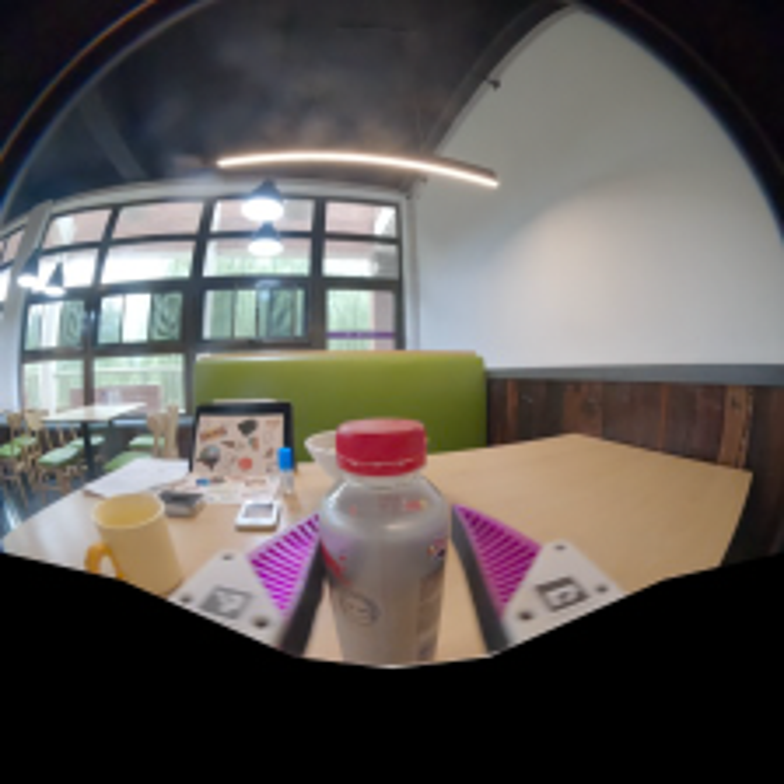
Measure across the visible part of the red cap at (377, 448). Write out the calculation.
Real size ≈ 3.6 cm
Opposite edges: (337, 448), (425, 448)
Apparent size = 425 − 337 = 88 px
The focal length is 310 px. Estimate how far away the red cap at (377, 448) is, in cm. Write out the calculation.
Distance = focal length × real size / apparent size = 310 × 3.6 / 88 = 12.7 cm
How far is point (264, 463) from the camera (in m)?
0.595
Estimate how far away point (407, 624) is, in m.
0.113
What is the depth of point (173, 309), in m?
2.323
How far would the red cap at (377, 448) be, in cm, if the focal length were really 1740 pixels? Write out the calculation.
Distance = focal length × real size / apparent size = 1740 × 3.6 / 88 = 71.2 cm
